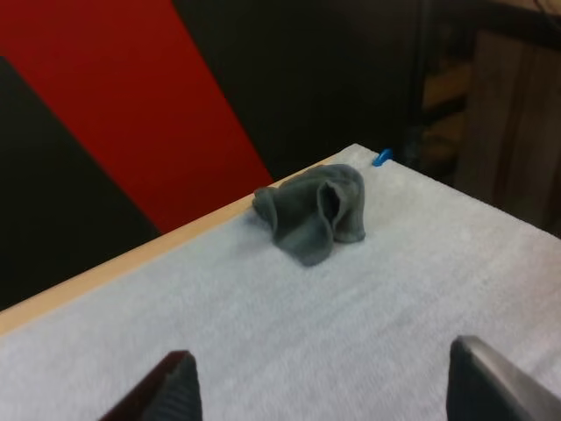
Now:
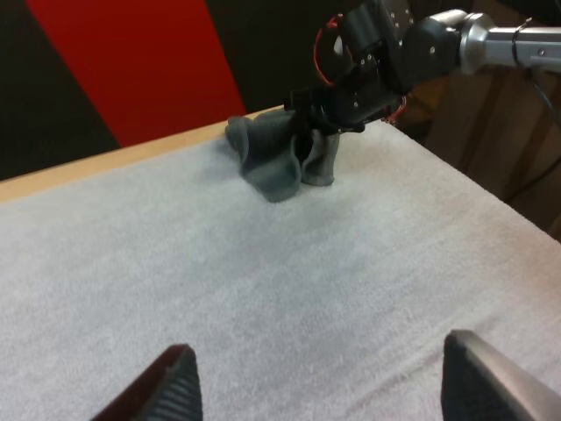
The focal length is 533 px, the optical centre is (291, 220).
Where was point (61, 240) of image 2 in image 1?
[113, 337]
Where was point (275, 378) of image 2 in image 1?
out of view
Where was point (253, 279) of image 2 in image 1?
[302, 348]
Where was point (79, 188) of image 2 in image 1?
[124, 282]
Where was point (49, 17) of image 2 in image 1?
[77, 126]
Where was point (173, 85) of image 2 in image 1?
[199, 165]
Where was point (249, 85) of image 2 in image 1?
[270, 152]
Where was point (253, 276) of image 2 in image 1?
[301, 345]
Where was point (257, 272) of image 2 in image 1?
[304, 340]
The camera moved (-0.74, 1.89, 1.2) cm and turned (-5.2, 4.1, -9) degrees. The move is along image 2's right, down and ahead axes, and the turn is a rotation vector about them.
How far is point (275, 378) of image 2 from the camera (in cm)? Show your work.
Match in image 1: out of view, so can't triangulate
Estimated depth ≈ 49.5 cm
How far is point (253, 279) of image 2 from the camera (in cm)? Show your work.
Match in image 1: (302, 348)
Lens distortion: small
With the camera's turn undone = (302, 348) rotated by (5.2, -4.1, 9) degrees = (248, 295)
Disparity in y = 295 - 279 = 16 px
Pixels from centre = 295 - 220 = 75 px
Depth = (focal length * move down - pixels from centre * move ahead) / disparity = (533 * 1.89 - 75 * 1.2) / 16 = (1007.37 - 90) / 16 = 917.37 / 16 = 57.3 cm
